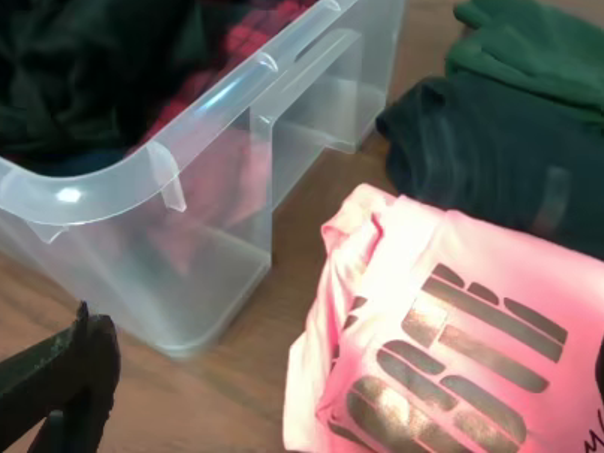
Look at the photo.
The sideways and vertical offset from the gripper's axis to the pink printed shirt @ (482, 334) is 5 cm to the right and 7 cm down.
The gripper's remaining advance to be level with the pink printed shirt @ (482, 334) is 9 cm.
